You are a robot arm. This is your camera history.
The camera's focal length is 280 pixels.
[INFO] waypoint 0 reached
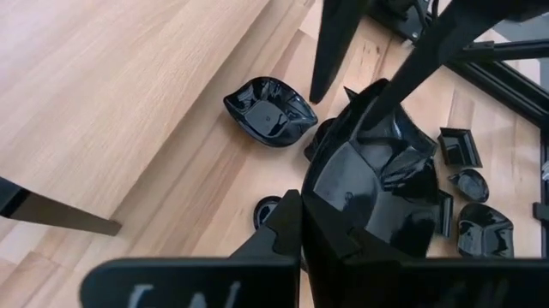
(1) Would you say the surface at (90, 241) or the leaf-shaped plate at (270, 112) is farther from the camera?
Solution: Between the surface at (90, 241) and the leaf-shaped plate at (270, 112), the one lying at greater depth is the leaf-shaped plate at (270, 112).
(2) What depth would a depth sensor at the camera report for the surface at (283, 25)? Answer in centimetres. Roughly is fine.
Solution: The camera sees the surface at (283, 25) at a depth of 40cm.
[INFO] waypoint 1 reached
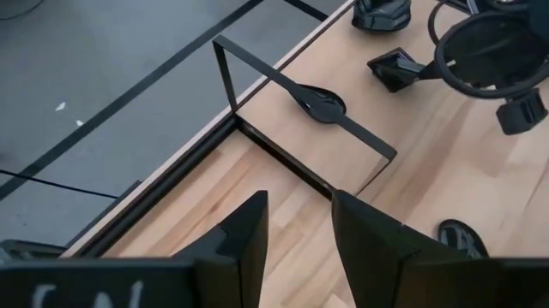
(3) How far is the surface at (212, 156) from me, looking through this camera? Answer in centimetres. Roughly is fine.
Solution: The surface at (212, 156) has a depth from the camera of 42cm.
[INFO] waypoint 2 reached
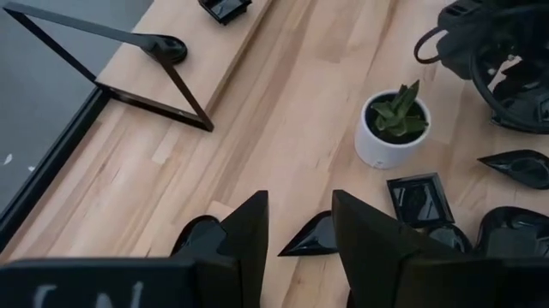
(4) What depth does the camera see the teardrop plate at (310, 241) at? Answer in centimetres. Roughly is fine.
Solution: The teardrop plate at (310, 241) sits 33cm from the camera.
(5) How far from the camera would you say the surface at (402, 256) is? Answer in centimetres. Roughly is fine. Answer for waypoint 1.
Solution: By my estimate, the surface at (402, 256) is 6cm from the camera.
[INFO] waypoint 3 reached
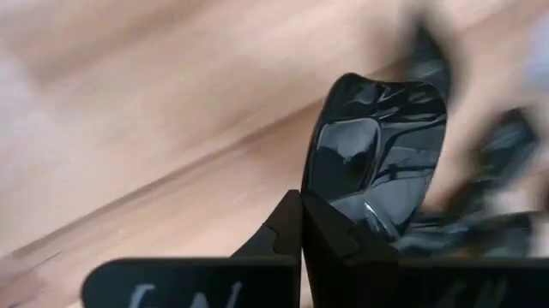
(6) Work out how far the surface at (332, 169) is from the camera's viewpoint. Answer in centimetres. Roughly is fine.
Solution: In this image, the depth of the surface at (332, 169) is roughly 12cm.
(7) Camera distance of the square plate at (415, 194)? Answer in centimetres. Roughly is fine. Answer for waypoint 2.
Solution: From the lens, the square plate at (415, 194) is about 34cm away.
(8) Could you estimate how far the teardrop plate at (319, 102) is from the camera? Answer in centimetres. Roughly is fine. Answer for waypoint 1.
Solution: The teardrop plate at (319, 102) is at a depth of 23cm.
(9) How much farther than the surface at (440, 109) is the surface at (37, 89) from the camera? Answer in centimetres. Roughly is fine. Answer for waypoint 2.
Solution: The camera's distance to the surface at (37, 89) is greater than its distance to the surface at (440, 109) by 125cm.
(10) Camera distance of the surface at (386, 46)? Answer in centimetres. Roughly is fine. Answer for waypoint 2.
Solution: The depth of the surface at (386, 46) is 44cm.
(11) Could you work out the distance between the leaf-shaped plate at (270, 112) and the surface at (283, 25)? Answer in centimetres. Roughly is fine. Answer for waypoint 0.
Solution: The leaf-shaped plate at (270, 112) and the surface at (283, 25) are 17cm apart.
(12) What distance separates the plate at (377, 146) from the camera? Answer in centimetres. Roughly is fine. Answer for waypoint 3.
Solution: The estimated depth of the plate at (377, 146) from the camera is 13cm.
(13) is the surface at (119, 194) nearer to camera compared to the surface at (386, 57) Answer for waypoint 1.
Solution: No
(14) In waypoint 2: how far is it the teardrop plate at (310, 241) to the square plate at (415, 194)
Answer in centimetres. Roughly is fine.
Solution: The distance separating the teardrop plate at (310, 241) and the square plate at (415, 194) is roughly 14cm.
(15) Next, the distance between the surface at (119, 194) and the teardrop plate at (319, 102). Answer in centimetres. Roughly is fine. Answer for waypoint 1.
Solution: Between the surface at (119, 194) and the teardrop plate at (319, 102), the distance is 129cm.
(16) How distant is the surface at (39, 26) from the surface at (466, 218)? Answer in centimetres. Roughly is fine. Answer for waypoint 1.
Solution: Taking depth into account, the surface at (466, 218) and the surface at (39, 26) are 242cm apart.
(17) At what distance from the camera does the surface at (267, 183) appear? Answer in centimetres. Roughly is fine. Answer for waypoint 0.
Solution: The camera depth at the surface at (267, 183) is 31cm.
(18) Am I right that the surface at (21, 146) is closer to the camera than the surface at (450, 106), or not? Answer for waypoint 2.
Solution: No
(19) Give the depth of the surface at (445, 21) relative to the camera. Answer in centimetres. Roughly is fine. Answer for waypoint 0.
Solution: The surface at (445, 21) is at a depth of 10cm.
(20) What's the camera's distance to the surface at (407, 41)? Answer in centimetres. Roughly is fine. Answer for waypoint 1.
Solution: The distance from the camera to the surface at (407, 41) is 44cm.
